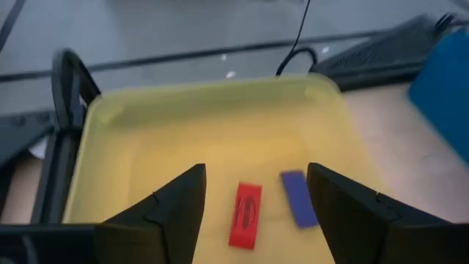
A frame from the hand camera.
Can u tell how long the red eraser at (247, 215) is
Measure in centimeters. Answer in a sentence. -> At full length, the red eraser at (247, 215) measures close to 5.0 cm.
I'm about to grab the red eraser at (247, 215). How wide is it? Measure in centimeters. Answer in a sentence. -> The red eraser at (247, 215) has a width of 2.0 cm.
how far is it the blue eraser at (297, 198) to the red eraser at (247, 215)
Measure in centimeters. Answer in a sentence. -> distance from the blue eraser at (297, 198) to the red eraser at (247, 215) is roughly 4.6 cm
